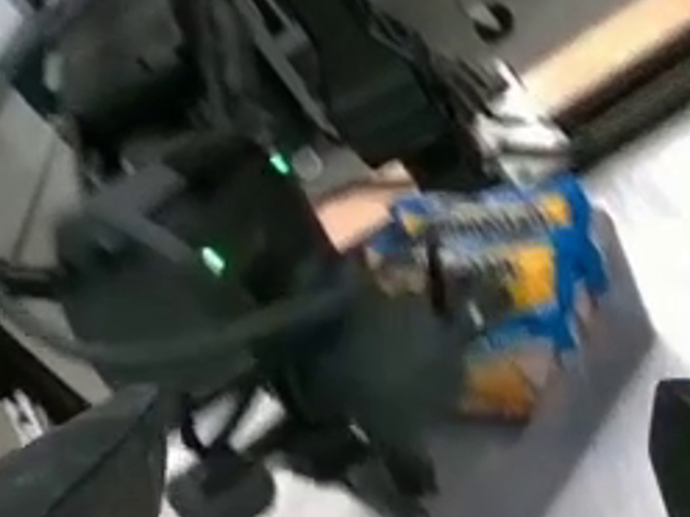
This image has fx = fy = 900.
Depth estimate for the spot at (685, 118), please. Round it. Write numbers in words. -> sixty-two centimetres
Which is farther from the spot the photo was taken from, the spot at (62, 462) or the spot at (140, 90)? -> the spot at (140, 90)
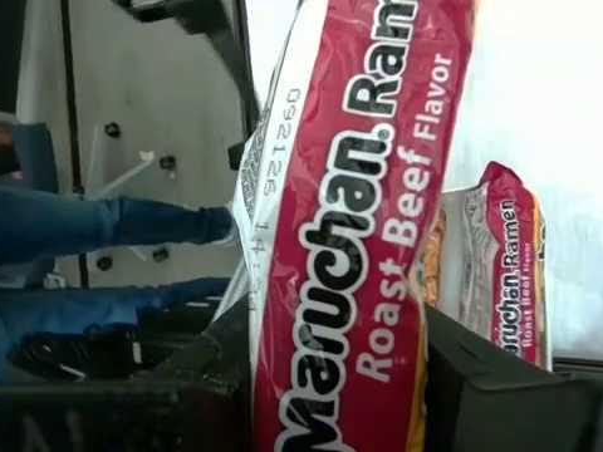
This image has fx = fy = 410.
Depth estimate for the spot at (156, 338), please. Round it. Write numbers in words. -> fifty centimetres
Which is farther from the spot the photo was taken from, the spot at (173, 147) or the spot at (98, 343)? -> the spot at (173, 147)
